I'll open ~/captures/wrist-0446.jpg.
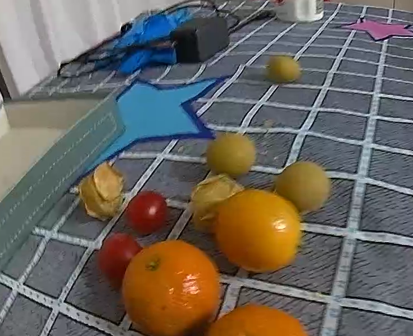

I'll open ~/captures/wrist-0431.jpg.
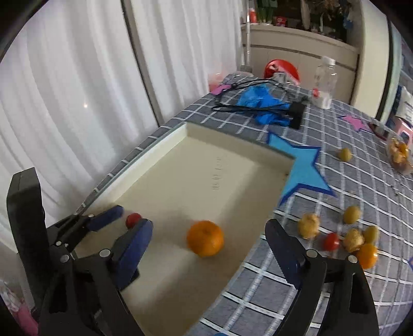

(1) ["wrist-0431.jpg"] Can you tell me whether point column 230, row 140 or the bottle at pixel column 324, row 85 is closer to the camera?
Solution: Point column 230, row 140 is closer to the camera.
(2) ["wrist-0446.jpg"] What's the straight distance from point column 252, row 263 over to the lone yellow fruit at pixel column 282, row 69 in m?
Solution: Just about 0.20 meters.
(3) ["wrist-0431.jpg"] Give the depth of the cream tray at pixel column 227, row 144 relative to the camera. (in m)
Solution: It's 0.26 meters away.
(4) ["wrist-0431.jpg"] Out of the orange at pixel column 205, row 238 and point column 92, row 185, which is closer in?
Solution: Looks like the orange at pixel column 205, row 238.
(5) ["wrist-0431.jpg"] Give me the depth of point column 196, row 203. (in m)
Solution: About 0.21 meters from the camera.
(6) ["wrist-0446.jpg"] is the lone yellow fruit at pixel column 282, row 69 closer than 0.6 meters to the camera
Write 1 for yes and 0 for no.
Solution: 1
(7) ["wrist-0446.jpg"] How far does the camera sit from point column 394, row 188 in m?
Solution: The camera is 0.17 meters from point column 394, row 188.
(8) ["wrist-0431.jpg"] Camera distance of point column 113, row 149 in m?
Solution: It's roughly 0.56 meters from the lens.
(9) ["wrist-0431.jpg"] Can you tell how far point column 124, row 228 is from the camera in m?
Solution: Its depth is about 0.19 meters.
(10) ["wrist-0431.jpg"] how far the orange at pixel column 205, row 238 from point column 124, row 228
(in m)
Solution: Close to 0.12 meters.
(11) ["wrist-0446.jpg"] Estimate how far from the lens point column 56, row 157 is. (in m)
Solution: It's roughly 0.22 meters from the lens.
